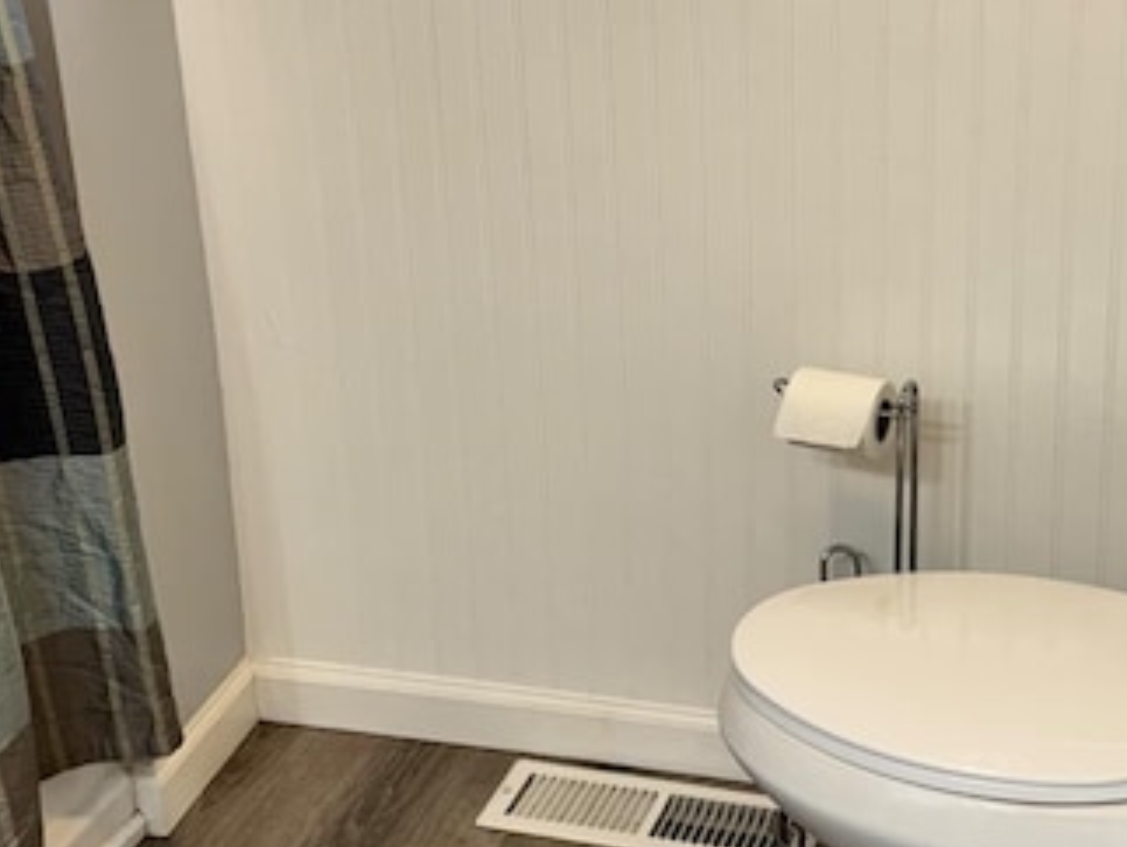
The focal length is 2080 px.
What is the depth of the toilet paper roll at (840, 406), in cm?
211.7
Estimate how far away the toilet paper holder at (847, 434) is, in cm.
221.1
